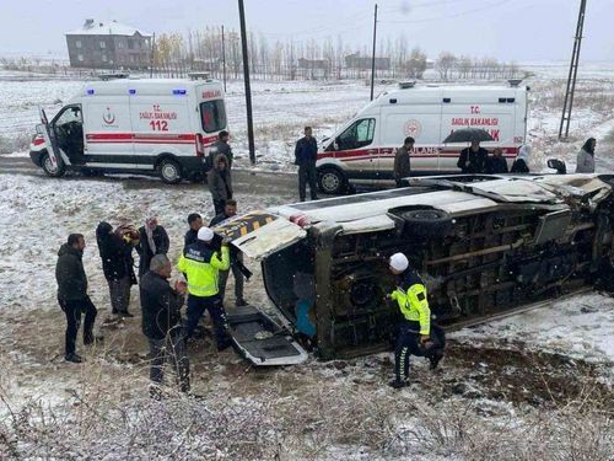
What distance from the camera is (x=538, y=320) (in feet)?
23.1

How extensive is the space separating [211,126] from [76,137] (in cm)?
381

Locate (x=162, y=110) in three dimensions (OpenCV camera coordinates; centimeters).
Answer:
(-352, -295, 1382)

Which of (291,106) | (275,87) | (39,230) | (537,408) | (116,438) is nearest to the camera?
(116,438)

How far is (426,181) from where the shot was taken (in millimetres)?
7911

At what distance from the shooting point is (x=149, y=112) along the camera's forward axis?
14.0 meters

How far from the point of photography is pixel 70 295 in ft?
20.7

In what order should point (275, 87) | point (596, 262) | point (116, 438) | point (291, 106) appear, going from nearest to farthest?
point (116, 438), point (596, 262), point (291, 106), point (275, 87)

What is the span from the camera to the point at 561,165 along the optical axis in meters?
9.24

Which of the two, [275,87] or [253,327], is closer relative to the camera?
[253,327]

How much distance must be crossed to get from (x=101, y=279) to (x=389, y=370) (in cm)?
512

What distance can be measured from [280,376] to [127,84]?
34.5 ft

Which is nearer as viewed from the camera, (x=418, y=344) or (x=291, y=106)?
(x=418, y=344)

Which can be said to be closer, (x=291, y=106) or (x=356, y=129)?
(x=356, y=129)

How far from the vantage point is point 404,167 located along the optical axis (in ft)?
35.7

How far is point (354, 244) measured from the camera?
19.7 feet

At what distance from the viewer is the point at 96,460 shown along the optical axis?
4091 mm

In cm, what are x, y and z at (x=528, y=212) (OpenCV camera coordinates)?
(277, -23, 683)

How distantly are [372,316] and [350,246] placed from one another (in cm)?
90

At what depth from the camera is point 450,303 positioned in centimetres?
666

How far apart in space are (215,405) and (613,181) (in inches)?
250

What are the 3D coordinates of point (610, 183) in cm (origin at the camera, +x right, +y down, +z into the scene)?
(428, -66, 762)

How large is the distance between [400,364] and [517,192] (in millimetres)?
2924
